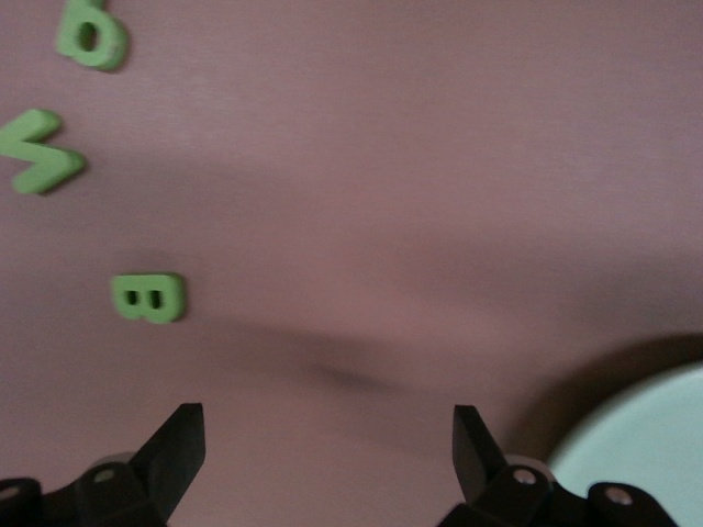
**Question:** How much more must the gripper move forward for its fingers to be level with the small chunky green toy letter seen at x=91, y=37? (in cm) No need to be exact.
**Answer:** 4

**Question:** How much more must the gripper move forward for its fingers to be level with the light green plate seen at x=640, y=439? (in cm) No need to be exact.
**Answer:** 4

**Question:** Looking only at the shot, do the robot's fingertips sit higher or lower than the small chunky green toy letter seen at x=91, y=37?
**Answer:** Lower

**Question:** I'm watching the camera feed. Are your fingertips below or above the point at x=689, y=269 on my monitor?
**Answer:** Below

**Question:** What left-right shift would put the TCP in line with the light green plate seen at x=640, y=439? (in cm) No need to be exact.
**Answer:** right 15

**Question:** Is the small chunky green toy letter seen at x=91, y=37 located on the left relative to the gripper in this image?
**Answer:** Yes

